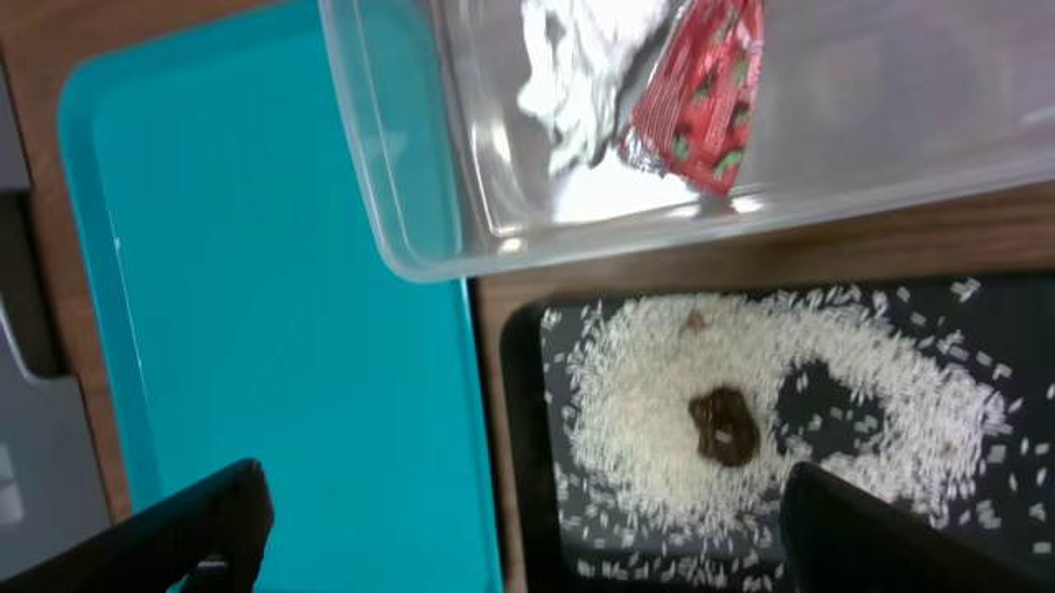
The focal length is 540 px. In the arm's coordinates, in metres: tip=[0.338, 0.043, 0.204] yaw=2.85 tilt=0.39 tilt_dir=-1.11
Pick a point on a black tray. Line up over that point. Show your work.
Black tray: at (1006, 318)
Going straight down, the gripper lands at: (628, 307)
Error right in the picture ~ 0.170 m
Error up in the picture ~ 0.005 m, after correcting for the viewing angle (in raw pixels, the point is below the landing spot)
Picture right, in the arm's axes = (cos(yaw), sin(yaw)) = (cos(2.85), sin(2.85)) = (-0.958, 0.287)
Picture up, in the arm's axes = (-sin(yaw), cos(yaw)) = (-0.287, -0.958)
Move = error right * picture right + error up * picture up = 0.170 * (-0.958, 0.287) + 0.005 * (-0.287, -0.958) = (-0.164, 0.044) m
Goal = tip + move = (0.338, 0.043) + (-0.164, 0.044) = (0.174, 0.087) m
Distance to move = sqrt((-0.164)**2 + 0.044**2) = 0.170 m
Lined up to begin with (within 0.02 m)? 0.170 >= 0.02, so no
